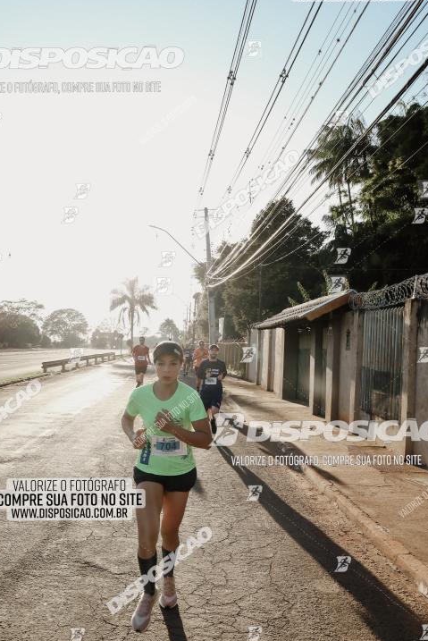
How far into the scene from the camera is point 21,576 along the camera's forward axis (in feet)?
14.7

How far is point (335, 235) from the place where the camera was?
39.1 metres

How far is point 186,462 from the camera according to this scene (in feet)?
13.5

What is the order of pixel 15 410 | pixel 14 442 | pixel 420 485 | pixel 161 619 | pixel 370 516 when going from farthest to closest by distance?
pixel 15 410, pixel 14 442, pixel 420 485, pixel 370 516, pixel 161 619

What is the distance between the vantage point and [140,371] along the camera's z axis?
20.5 m

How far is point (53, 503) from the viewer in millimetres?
6597

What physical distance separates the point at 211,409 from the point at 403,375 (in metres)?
3.90

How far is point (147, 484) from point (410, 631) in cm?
207

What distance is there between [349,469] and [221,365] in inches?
149

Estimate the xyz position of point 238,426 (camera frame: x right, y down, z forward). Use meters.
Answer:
(0.58, 2.55, 13.85)

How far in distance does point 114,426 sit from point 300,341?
1114cm

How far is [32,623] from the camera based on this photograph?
12.3 feet

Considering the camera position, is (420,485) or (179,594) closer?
(179,594)

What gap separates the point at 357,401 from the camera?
13.0 m

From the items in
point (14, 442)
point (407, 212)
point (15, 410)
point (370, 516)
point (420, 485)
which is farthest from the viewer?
point (407, 212)

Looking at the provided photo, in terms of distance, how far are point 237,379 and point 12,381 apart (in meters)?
15.1

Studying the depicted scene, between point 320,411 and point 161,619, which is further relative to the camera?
point 320,411

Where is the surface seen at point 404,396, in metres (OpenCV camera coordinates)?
(3.24, 1.29, 9.84)

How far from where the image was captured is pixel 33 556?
4.93m

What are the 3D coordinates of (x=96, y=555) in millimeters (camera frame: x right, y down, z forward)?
(-1027, 2061, 5061)

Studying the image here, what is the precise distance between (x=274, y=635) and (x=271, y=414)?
499 inches

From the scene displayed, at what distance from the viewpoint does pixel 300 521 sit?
6501mm

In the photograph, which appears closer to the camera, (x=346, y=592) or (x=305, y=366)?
(x=346, y=592)
